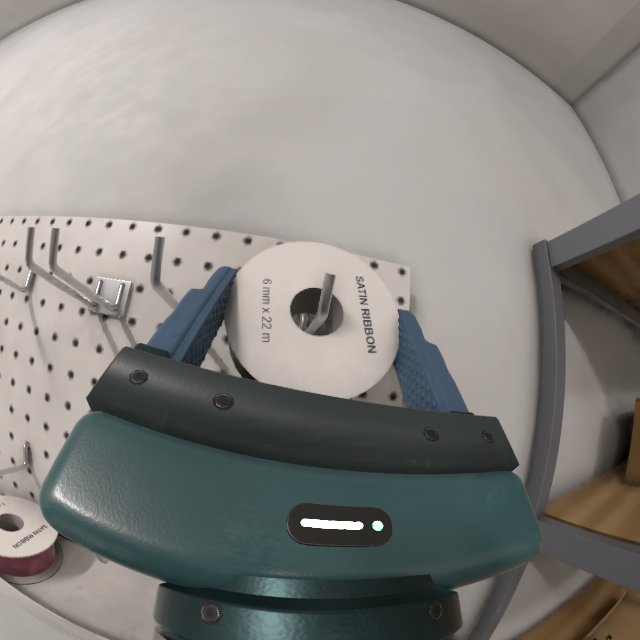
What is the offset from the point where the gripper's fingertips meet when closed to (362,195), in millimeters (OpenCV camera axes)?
(45, -116, 112)

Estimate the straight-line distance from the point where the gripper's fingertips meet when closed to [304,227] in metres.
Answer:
0.119

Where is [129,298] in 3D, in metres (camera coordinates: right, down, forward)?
(-0.143, -0.016, 0.181)

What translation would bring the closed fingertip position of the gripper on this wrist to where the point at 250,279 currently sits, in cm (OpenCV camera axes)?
(-3.3, -1.2, -1.4)

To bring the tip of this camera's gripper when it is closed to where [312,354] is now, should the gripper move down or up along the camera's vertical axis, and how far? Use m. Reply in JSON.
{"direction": "down", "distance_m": 0.024}

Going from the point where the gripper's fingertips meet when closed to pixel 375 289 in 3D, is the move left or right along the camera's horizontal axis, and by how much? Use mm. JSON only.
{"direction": "right", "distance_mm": 33}

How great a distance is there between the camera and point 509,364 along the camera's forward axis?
26.6cm

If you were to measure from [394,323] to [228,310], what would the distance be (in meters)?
0.084

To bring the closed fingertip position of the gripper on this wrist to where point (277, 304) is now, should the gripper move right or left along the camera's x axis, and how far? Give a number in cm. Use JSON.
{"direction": "left", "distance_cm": 1.8}

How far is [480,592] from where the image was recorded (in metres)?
0.208

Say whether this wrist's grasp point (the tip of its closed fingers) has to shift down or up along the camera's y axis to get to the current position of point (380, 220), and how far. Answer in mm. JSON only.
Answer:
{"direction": "up", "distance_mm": 89}

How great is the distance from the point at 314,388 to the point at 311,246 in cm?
8.0

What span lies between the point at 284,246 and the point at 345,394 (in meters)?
0.085

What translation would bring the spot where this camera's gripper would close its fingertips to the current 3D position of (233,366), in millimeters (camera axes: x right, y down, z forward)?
(-58, 41, 37)

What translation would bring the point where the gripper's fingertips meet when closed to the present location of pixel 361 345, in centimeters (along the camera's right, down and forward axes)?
(2.2, 2.1, -1.6)

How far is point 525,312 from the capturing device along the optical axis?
11.23 inches

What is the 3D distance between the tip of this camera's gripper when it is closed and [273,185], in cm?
15.8

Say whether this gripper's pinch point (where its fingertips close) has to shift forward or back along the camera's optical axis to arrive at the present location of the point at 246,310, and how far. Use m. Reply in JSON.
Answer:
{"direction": "back", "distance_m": 0.022}

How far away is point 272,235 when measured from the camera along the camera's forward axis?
238mm

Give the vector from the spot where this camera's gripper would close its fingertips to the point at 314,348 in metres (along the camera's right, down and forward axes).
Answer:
(0.000, 0.022, -0.022)
